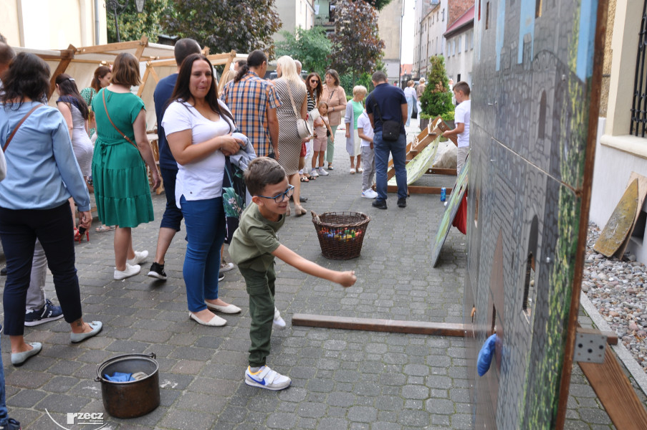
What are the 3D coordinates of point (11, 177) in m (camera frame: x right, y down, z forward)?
(-1.97, -0.24, 3.55)

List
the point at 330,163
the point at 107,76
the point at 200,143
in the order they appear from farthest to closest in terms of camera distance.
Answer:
the point at 330,163 > the point at 107,76 > the point at 200,143

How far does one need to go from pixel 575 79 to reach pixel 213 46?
16.0 meters

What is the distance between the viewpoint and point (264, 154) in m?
6.07

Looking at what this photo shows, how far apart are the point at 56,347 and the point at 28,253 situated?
759mm

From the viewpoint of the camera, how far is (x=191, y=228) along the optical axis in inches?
165

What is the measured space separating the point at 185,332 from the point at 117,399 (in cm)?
117

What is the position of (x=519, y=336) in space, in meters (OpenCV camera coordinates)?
(0.56, 0.35, 1.63)

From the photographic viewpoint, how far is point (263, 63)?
5976 mm

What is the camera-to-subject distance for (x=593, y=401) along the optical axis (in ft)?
11.0

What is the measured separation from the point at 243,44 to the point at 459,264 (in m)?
12.2

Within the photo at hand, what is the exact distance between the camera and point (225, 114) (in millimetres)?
4348

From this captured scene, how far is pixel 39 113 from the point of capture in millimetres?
3545

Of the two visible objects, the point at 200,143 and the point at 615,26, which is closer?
the point at 200,143

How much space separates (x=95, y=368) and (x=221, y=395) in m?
0.94

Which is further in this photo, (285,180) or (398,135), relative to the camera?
(398,135)

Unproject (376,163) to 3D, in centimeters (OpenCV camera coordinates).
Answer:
(83, -81, 890)

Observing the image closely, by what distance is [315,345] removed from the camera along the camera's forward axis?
4.11m

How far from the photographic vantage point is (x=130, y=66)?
494 centimetres

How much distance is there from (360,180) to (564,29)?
10456 millimetres

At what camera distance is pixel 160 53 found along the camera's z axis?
34.5ft

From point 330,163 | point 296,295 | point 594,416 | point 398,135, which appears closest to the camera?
point 594,416

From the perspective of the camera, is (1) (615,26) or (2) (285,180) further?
(1) (615,26)
